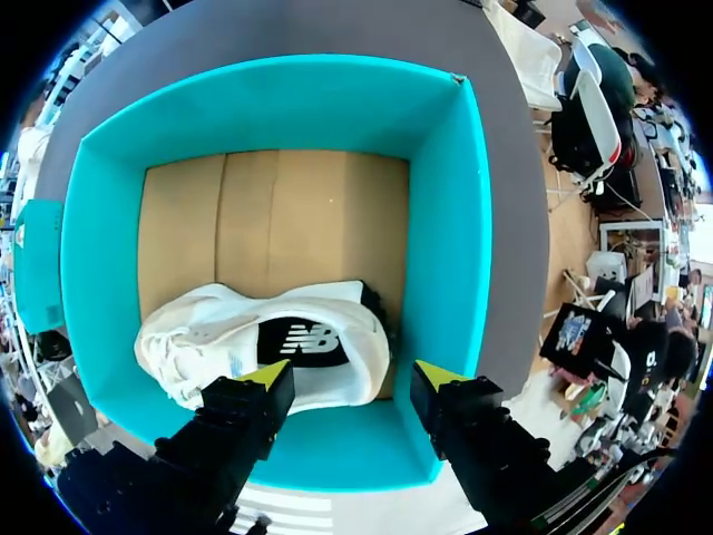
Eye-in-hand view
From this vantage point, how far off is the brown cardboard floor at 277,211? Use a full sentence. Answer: The z-distance from the camera to the brown cardboard floor at 277,211 is 23.2 cm.
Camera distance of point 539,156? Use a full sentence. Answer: Point 539,156 has a depth from the camera of 25.2 cm.
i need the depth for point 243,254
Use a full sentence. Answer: Point 243,254 is at a depth of 23.2 cm.
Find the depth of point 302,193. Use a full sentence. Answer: The picture puts point 302,193 at a depth of 23.2 cm.
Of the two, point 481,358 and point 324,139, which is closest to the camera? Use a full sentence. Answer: In the comparison between point 481,358 and point 324,139, the closer to the camera is point 324,139.
